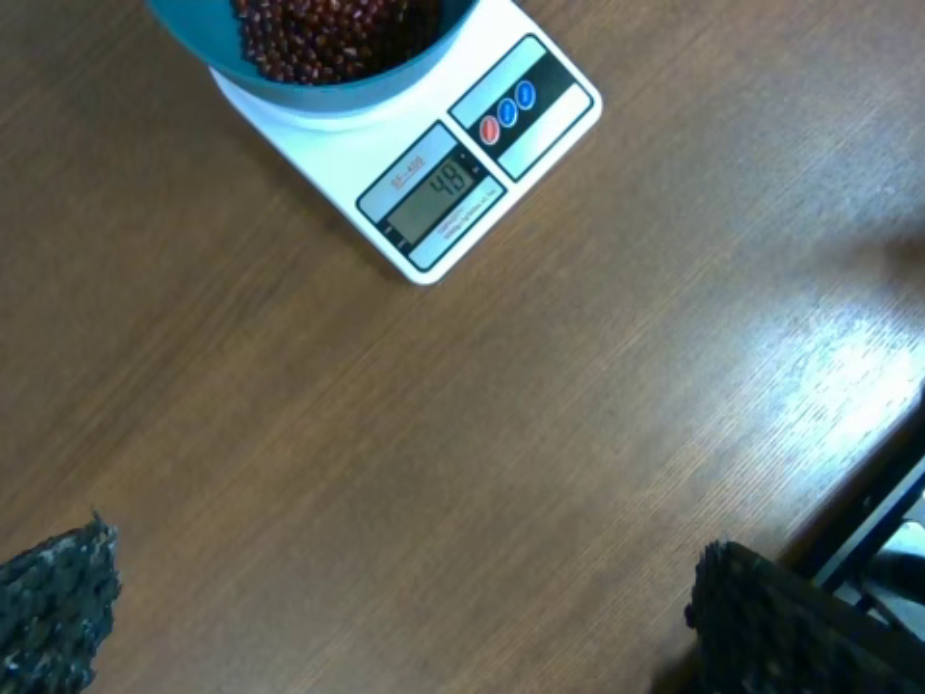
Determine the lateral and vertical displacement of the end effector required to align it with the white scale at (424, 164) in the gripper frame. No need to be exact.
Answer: 1 cm to the right and 1 cm up.
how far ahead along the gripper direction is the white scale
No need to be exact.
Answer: About 29 cm.
